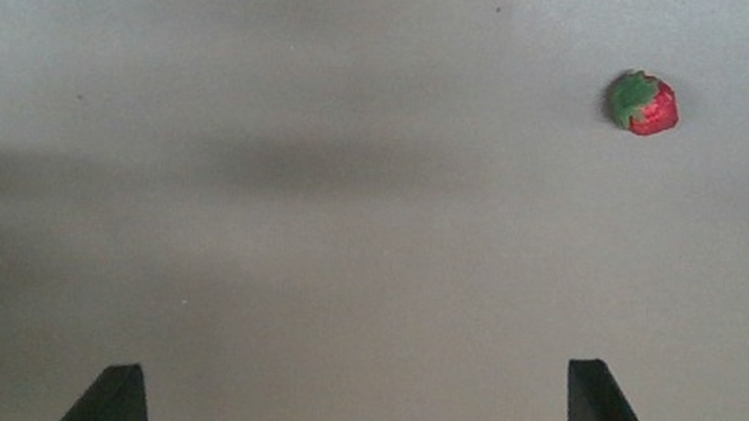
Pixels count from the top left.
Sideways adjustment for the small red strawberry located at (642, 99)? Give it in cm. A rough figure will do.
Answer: It's 13 centimetres right.
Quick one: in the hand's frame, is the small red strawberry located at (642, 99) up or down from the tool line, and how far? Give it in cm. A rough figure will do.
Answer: Shift 4 centimetres up.
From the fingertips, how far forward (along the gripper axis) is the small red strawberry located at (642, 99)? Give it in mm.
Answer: 203 millimetres more.
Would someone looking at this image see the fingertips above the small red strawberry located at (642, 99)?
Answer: No.
